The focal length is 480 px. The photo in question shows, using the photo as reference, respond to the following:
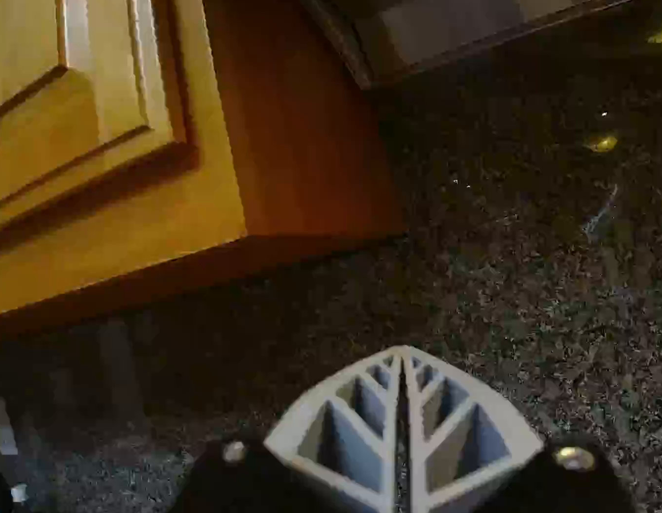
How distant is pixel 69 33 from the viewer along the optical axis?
29.7 cm

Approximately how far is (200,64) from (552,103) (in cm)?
33.7

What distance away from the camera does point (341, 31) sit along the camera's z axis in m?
0.424

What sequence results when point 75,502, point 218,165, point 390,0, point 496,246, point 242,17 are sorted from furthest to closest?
point 75,502
point 496,246
point 390,0
point 242,17
point 218,165

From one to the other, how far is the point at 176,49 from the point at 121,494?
28.36 inches

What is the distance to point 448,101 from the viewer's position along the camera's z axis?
482mm

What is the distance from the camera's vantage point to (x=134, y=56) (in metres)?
0.269

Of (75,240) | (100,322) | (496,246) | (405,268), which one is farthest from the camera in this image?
(100,322)

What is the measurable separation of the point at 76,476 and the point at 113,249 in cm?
67.8

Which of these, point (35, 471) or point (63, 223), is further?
point (35, 471)

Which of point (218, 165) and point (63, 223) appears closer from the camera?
point (218, 165)

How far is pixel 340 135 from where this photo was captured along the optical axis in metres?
0.413

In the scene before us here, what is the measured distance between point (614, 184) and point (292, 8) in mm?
333

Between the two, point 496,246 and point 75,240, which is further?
point 496,246

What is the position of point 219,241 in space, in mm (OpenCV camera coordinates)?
(-63, -8, 274)

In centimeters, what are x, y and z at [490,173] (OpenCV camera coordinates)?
(16.0, -8.3, 46.8)

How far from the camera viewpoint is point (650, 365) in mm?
408

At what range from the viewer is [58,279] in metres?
0.341

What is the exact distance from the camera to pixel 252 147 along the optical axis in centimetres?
28.6

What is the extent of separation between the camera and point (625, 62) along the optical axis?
400mm

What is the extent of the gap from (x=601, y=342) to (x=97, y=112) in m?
0.457

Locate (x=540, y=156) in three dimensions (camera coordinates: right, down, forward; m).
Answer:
(0.205, -0.098, 0.443)

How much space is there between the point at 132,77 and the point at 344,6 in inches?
9.18
